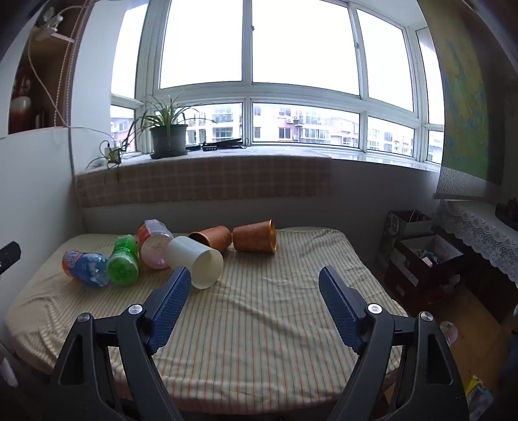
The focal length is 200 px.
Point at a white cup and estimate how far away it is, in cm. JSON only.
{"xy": [204, 262], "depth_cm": 33.0}
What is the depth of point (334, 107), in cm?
121.0
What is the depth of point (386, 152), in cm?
136.5
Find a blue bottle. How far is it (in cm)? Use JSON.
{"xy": [87, 268], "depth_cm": 26.3}
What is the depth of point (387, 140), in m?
1.327
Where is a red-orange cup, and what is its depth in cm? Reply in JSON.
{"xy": [254, 237], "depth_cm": 40.3}
